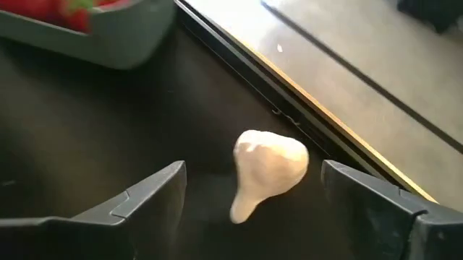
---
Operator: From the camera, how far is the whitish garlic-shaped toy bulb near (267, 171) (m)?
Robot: In this image, the depth of the whitish garlic-shaped toy bulb near (267, 171) is roughly 0.161 meters.
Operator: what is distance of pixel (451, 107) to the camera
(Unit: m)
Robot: Relative to the camera, pixel (451, 107) sits at a depth of 1.520 meters.
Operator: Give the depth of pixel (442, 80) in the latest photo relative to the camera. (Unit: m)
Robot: Measured from the camera, pixel (442, 80) in the latest photo is 1.651 meters away.
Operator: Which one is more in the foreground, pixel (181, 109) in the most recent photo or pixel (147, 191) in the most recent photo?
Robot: From the camera's viewpoint, the closer of pixel (181, 109) in the most recent photo and pixel (147, 191) in the most recent photo is pixel (147, 191) in the most recent photo.
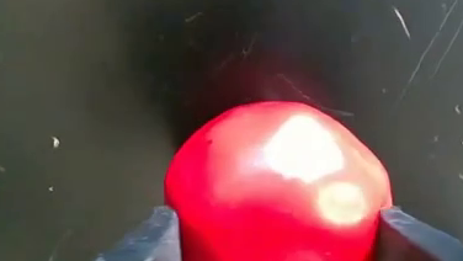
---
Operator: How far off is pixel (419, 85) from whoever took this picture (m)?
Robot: Seen from the camera, pixel (419, 85) lies at a depth of 0.141 meters.
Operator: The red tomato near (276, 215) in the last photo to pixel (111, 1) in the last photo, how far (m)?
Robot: The distance from the red tomato near (276, 215) in the last photo to pixel (111, 1) in the last photo is 0.084 meters.
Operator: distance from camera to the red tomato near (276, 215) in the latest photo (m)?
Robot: Measured from the camera, the red tomato near (276, 215) in the latest photo is 0.090 meters away.
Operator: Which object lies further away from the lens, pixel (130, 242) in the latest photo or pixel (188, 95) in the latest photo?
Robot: Between pixel (130, 242) in the latest photo and pixel (188, 95) in the latest photo, the one lying at greater depth is pixel (188, 95) in the latest photo.
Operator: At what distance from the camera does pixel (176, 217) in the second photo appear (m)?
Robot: The distance from the camera to pixel (176, 217) in the second photo comes out to 0.095 meters.
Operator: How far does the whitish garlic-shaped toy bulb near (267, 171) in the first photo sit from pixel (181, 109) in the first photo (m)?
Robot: A straight line from pixel (181, 109) in the first photo to the whitish garlic-shaped toy bulb near (267, 171) in the first photo would be 0.118 meters long.
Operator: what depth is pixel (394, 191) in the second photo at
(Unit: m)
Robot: The distance between the lens and pixel (394, 191) in the second photo is 0.155 meters.
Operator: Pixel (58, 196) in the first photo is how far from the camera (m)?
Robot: Relative to the camera, pixel (58, 196) in the first photo sits at a depth of 0.180 meters.
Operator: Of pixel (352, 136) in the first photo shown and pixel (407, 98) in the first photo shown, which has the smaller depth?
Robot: Of pixel (352, 136) in the first photo shown and pixel (407, 98) in the first photo shown, the camera is closer to pixel (352, 136) in the first photo shown.
